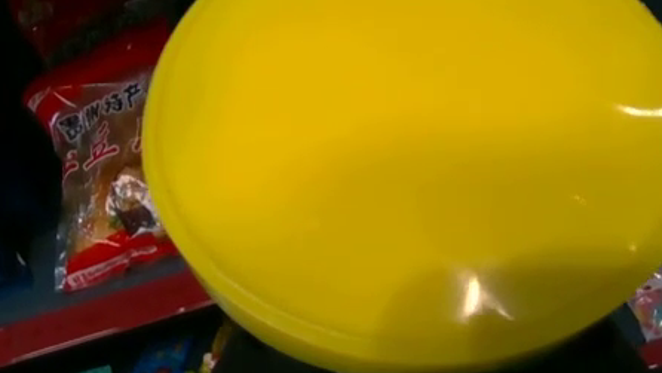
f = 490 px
Compare the depth of pixel <46, 37> and the shelf @ <31, 333>. Which is farther?
Answer: pixel <46, 37>
The shelf @ <31, 333> to pixel <89, 251>, how far? (in cm)
Answer: 10.6 cm
What's the depth of pixel <101, 198> in this frame? (in cm)
Answer: 51.4 cm
Check whether the distance from the camera to pixel <131, 85> exceeds 20 cm. True or false?
Answer: true
Tell me how far into the scene pixel <86, 182> sits, measured from the camera. (in cm)
Answer: 52.8 cm
Tell me the distance between pixel <30, 323> and pixel <86, 182>. (in cm)
Answer: 15.5 cm
